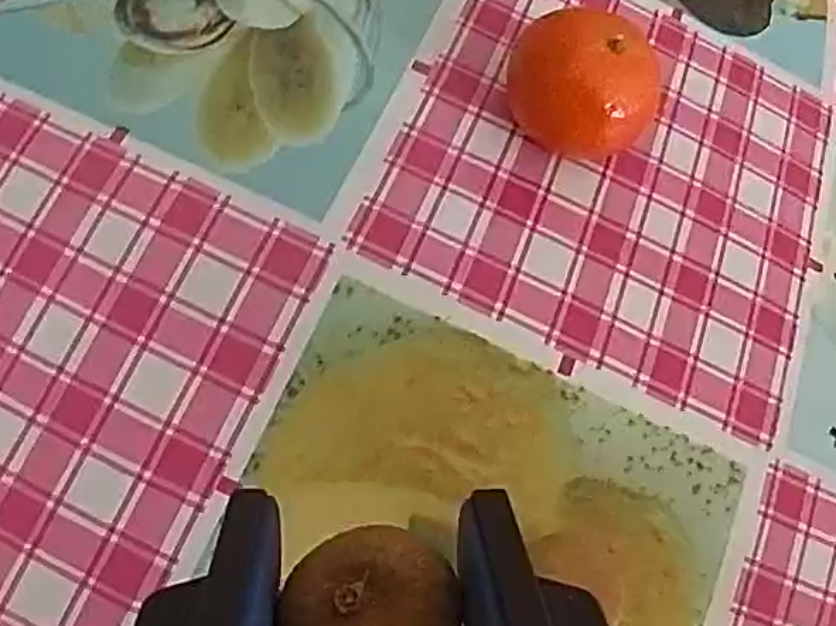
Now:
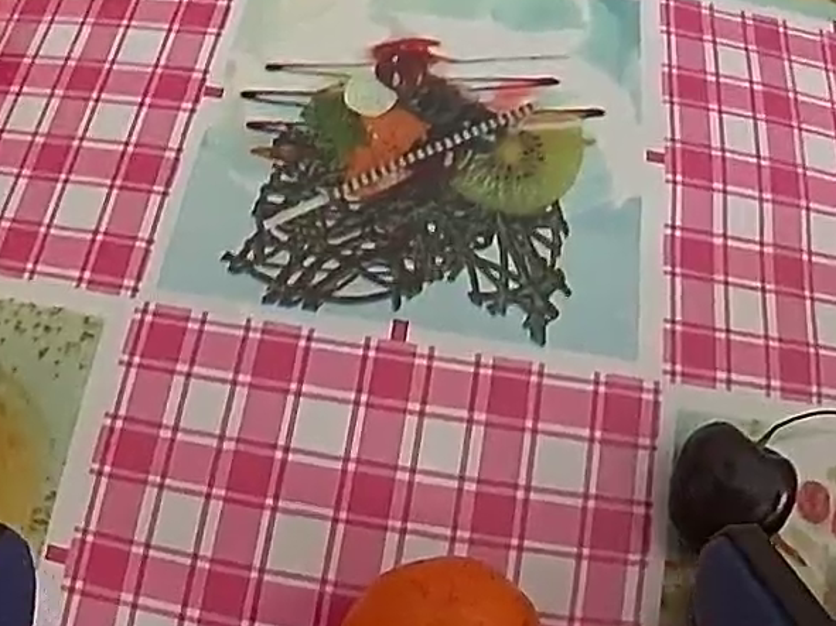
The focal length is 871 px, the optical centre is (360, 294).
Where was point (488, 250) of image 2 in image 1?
out of view
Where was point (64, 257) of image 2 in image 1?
[711, 396]
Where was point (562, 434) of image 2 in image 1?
out of view
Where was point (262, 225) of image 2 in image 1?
out of view
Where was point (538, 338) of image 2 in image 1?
out of view
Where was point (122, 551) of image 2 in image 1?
out of view
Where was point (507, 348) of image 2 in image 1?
out of view
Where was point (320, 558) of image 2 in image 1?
out of view
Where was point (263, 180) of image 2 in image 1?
out of view
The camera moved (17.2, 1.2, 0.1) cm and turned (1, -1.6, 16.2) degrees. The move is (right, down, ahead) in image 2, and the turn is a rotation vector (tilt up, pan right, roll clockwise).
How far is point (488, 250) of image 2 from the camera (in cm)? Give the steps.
Match in image 1: out of view, so can't triangulate
Depth by eye ≈ 20.5 cm
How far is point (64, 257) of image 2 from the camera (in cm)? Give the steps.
Match in image 1: (711, 396)
Lens distortion: too large to triangulate
Depth by eye ≈ 20.4 cm
